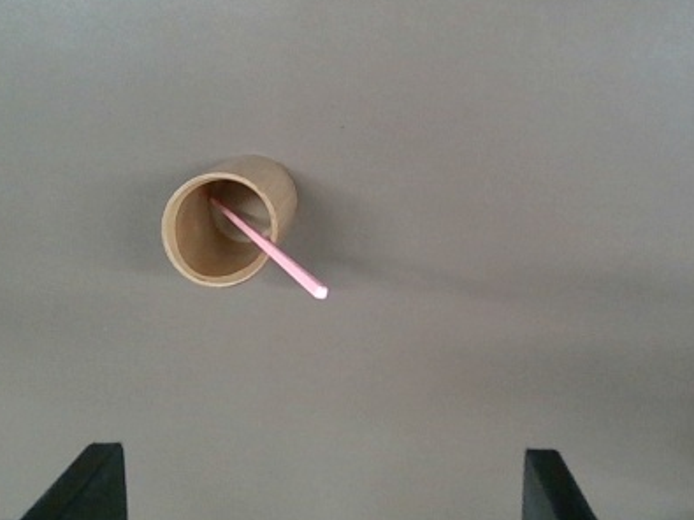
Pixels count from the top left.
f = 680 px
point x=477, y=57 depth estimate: 0.558 m
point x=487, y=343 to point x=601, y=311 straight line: 0.107 m
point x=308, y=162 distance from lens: 0.587 m
